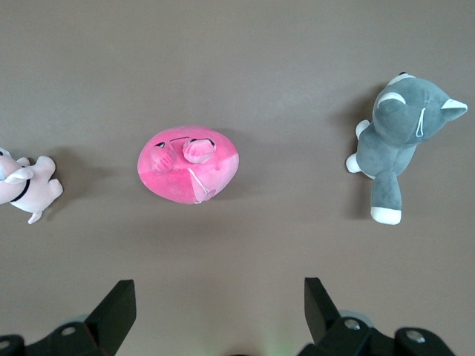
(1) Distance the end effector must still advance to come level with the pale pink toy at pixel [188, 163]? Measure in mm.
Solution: 311 mm or so.
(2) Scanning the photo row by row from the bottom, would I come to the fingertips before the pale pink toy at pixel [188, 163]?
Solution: Yes.
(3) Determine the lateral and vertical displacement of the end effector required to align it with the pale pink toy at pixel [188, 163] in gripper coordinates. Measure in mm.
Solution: You'd move 68 mm to the left and 50 mm up.
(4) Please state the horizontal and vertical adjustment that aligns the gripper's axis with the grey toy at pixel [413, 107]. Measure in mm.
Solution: Aligning the claw with the grey toy at pixel [413, 107] in gripper coordinates takes 290 mm to the right and 139 mm up.
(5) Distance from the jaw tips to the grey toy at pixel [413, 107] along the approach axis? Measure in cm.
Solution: Approximately 30.5 cm.
